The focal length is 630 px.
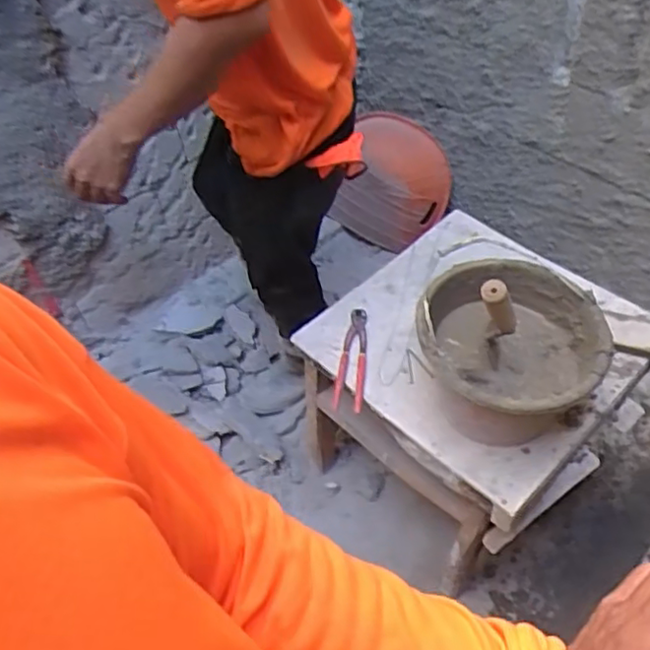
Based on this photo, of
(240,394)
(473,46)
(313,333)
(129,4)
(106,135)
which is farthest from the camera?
(240,394)

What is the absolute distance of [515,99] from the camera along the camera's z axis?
1561 mm

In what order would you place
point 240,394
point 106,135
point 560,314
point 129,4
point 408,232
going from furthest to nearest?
1. point 408,232
2. point 240,394
3. point 129,4
4. point 560,314
5. point 106,135

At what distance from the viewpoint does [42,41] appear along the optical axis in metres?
1.254

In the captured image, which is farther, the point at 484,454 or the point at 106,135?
the point at 484,454

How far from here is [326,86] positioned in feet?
3.144

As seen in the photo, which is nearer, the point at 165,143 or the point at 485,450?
the point at 485,450

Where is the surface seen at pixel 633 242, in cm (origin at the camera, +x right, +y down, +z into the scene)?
(76.5, -20.4, 157.2)

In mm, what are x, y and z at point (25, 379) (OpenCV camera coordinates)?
(-120, 22, 254)

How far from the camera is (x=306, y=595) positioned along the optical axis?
0.424 m

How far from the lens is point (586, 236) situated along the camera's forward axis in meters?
1.654

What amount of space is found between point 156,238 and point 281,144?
860mm

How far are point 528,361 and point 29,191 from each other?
3.558 ft

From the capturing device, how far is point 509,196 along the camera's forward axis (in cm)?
179.0

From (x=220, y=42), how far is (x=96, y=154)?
0.234 meters

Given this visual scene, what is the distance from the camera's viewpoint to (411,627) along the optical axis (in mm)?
423

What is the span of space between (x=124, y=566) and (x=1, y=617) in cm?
5.9

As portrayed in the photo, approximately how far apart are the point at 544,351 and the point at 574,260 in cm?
84.7

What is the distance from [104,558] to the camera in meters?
0.250

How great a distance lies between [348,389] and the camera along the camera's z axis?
1122 millimetres

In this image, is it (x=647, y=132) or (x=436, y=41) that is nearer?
(x=647, y=132)

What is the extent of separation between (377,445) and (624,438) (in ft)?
2.489

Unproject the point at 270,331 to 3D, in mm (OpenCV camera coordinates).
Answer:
(-157, 18, 1826)
